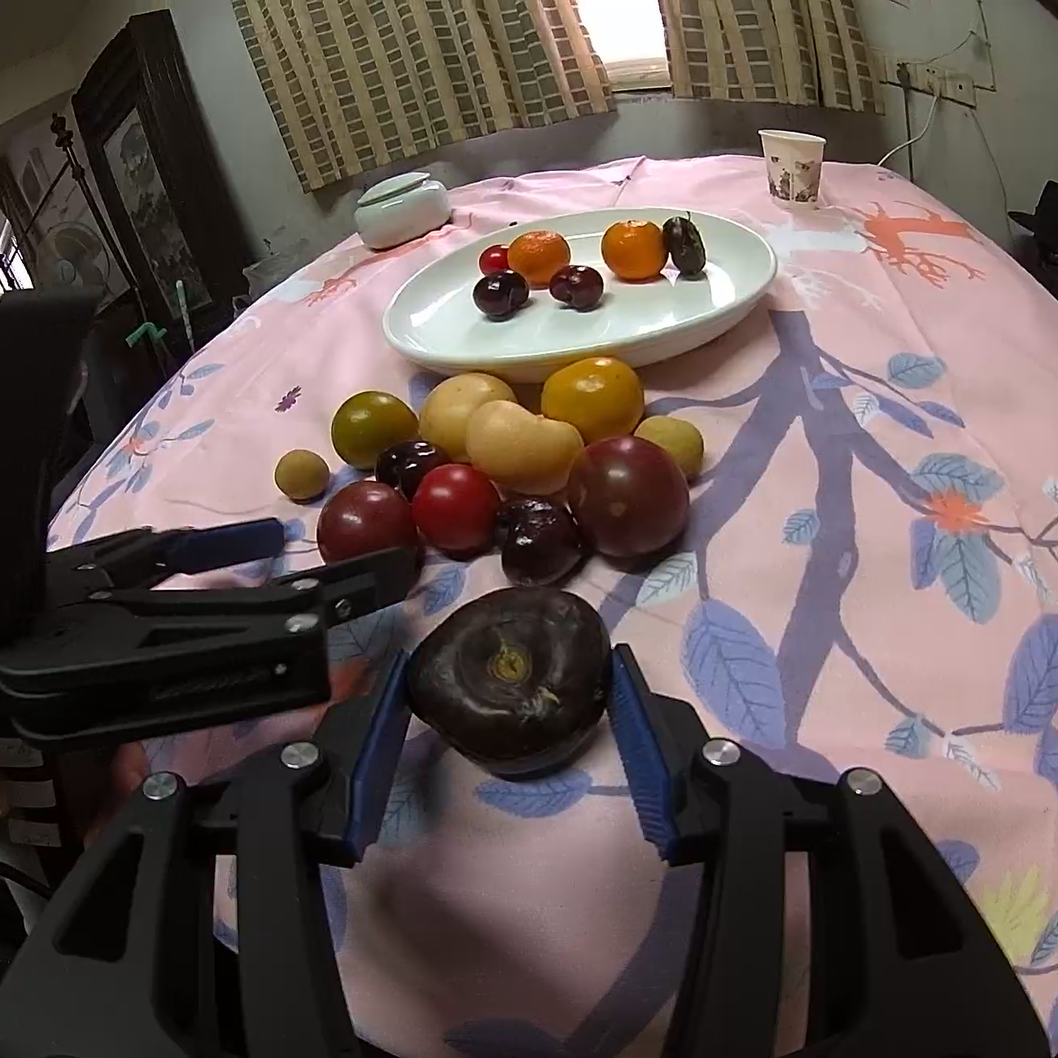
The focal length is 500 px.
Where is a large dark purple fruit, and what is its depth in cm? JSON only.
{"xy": [512, 677], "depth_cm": 10.7}
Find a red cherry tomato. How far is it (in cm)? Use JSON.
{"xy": [453, 509], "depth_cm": 17.5}
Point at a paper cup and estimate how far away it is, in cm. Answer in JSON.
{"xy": [793, 155], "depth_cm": 32.9}
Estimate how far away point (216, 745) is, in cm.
14.2
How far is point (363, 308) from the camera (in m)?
0.430
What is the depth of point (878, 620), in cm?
12.3
